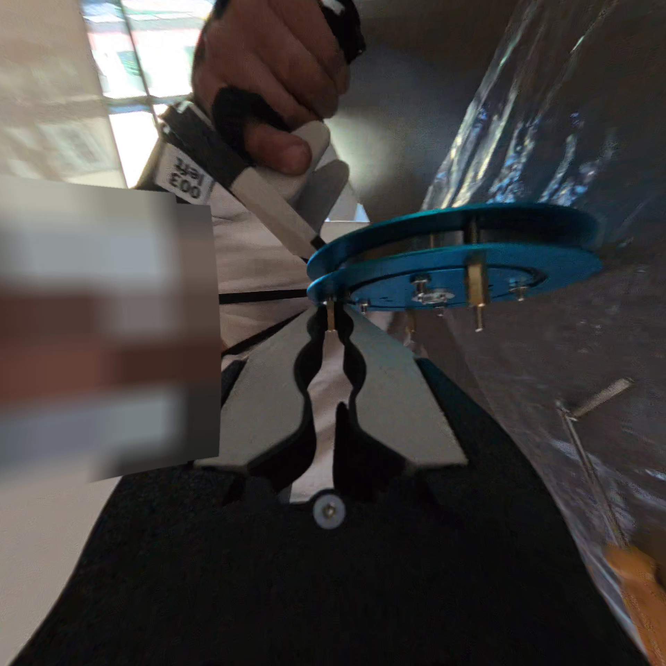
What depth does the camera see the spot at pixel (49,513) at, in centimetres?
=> Around 89.5 cm
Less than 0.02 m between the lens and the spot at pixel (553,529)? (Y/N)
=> N
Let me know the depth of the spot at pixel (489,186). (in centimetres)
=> Around 15.8 cm
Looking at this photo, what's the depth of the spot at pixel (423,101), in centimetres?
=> Around 18.6 cm
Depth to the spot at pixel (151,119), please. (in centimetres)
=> Around 237.9 cm
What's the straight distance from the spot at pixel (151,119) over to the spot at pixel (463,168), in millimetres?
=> Around 3234 mm
